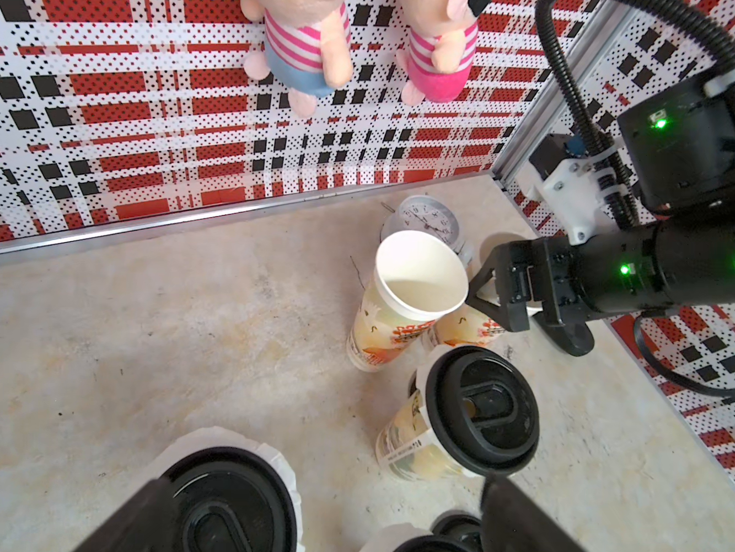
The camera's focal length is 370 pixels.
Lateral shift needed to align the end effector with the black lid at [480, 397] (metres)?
0.114 m to the right
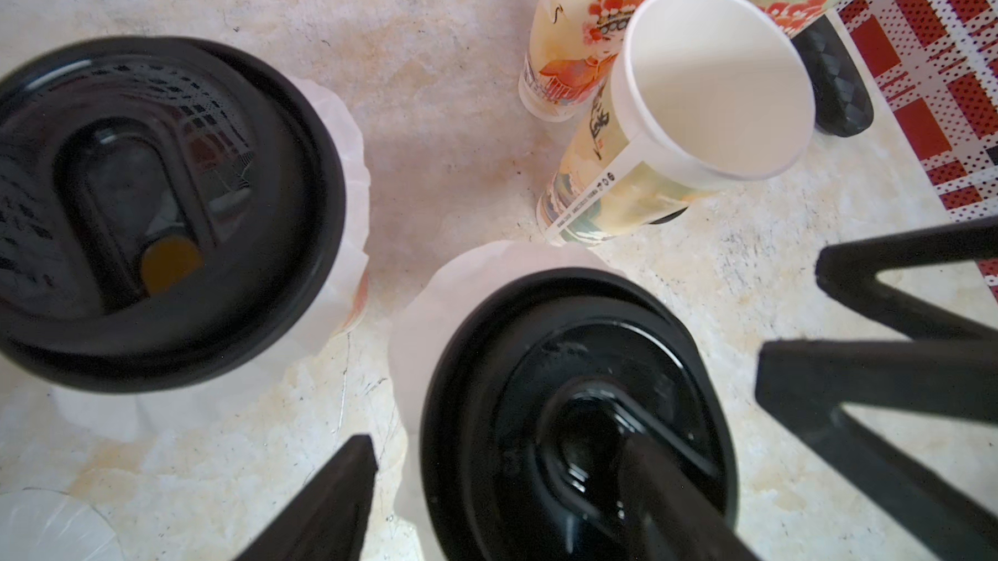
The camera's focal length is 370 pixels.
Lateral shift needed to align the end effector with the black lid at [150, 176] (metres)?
0.081 m to the left
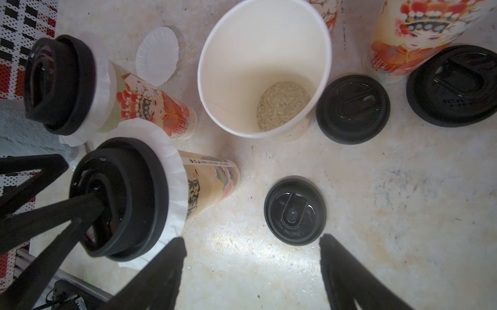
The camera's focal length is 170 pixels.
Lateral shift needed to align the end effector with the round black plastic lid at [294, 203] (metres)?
0.061 m to the right
